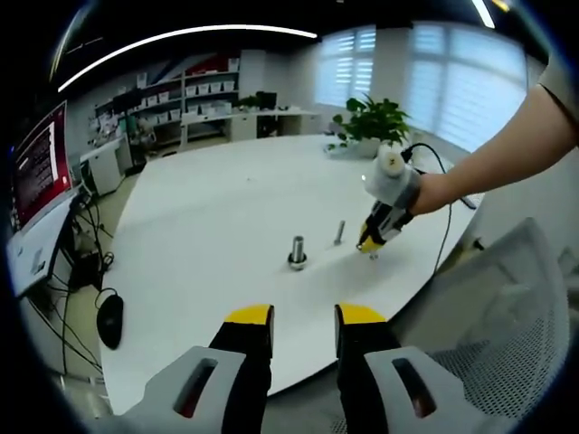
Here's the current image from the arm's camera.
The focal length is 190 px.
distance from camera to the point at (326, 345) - 23.9 centimeters
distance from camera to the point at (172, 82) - 305.3 centimeters
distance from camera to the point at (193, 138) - 398.7 centimeters
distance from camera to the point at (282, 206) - 52.3 centimeters
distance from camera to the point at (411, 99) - 193.6 centimeters
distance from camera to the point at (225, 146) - 100.2 centimeters
